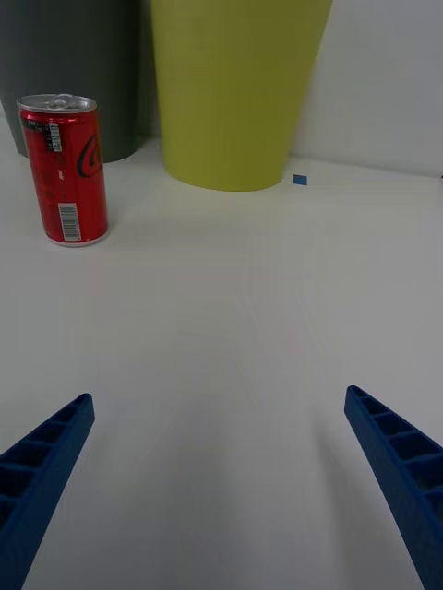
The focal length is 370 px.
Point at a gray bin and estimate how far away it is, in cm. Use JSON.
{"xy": [82, 82], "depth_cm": 39.5}
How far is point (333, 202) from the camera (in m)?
0.436
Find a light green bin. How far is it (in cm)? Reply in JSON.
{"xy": [235, 88], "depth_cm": 35.3}
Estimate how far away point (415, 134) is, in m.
0.521
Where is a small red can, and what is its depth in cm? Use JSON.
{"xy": [64, 170], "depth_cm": 25.4}
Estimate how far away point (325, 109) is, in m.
0.512
